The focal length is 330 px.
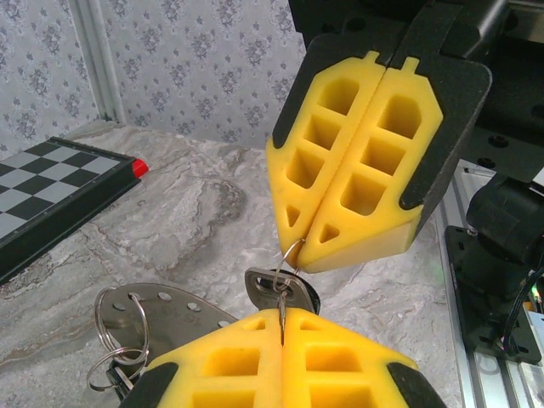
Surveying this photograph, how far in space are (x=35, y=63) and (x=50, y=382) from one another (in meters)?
0.589

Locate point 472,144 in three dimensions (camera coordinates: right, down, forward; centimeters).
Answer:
(7.6, -2.3, 12.8)

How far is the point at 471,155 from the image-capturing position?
13.3 centimetres

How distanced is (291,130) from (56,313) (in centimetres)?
36.7

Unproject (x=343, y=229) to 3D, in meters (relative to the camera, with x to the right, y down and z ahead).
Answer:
(0.019, 0.007, 0.094)

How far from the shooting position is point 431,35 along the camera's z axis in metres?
0.088

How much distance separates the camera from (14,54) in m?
0.581

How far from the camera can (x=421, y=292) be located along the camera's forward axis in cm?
39.6

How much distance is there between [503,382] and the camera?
0.315 m

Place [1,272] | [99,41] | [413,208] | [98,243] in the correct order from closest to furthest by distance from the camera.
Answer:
[413,208]
[1,272]
[98,243]
[99,41]

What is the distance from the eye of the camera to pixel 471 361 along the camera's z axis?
330mm

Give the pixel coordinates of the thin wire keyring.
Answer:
(286, 253)

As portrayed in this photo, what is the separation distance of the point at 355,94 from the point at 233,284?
0.328 meters

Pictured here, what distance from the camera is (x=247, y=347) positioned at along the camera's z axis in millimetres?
71

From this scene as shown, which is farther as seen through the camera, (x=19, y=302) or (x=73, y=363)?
(x=19, y=302)

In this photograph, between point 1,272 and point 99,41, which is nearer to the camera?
point 1,272

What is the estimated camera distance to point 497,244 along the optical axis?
34.4cm

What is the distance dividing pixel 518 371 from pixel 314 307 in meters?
0.337

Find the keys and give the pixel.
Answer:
[276,288]
